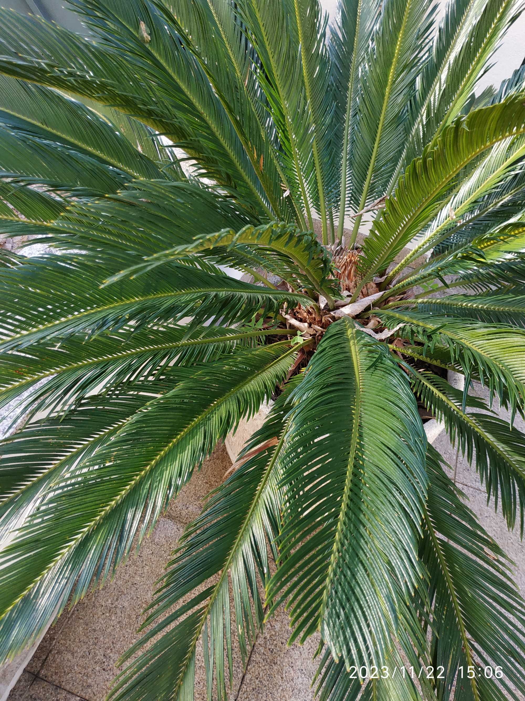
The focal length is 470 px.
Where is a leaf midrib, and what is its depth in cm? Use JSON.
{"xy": [349, 468], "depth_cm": 57.0}
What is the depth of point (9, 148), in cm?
72.5
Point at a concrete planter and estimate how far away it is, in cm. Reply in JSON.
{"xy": [262, 413], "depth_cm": 89.4}
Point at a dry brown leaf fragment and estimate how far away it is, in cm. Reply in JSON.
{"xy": [251, 455], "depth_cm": 87.3}
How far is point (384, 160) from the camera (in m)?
1.07
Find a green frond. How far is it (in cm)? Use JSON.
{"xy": [351, 498], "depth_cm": 54.6}
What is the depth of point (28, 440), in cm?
74.6
